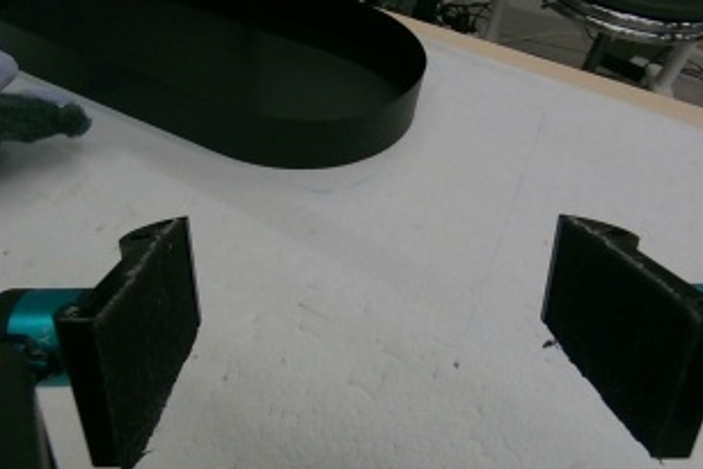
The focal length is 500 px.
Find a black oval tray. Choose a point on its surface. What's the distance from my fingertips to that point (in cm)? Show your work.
Where the fingertips would meet: at (370, 303), depth ≈ 11.2 cm
Black oval tray: at (275, 78), depth ≈ 31.4 cm
Forward = object depth - fingertip depth = 31.4 - 11.2 = 20.2 cm
Right of the fingertips ≈ -4.4 cm
Down from the fingertips ≈ -13.0 cm
Distance = sqrt(forward^2 + right^2 + down^2) = sqrt(20.2^2 + (-4.4)^2 + (-13.0)^2) = 24.4 cm
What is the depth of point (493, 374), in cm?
18.9
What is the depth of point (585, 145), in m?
0.297
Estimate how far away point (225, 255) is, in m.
0.216
